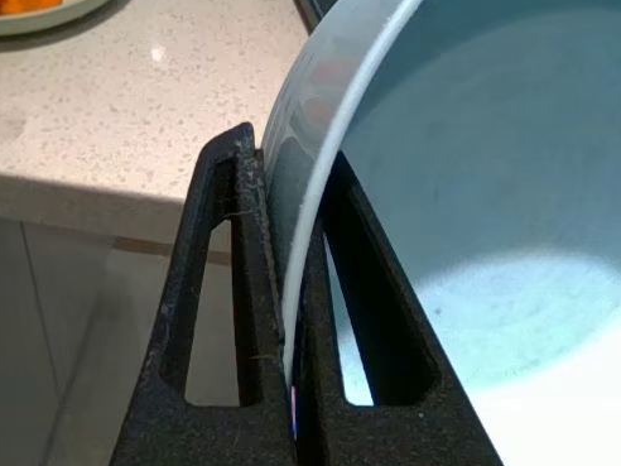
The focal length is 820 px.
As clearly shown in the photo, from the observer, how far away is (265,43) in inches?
20.19

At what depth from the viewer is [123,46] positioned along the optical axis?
49.5cm

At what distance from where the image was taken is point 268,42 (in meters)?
0.52

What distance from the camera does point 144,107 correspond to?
0.46m

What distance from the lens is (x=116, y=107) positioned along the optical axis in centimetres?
45.8

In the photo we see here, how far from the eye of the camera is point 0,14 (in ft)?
1.57

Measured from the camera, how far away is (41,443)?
1.04 m

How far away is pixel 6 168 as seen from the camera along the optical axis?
0.42 m

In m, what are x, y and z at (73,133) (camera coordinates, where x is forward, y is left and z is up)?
(0.441, 0.131, 0.055)

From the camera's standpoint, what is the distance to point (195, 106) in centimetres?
46.7
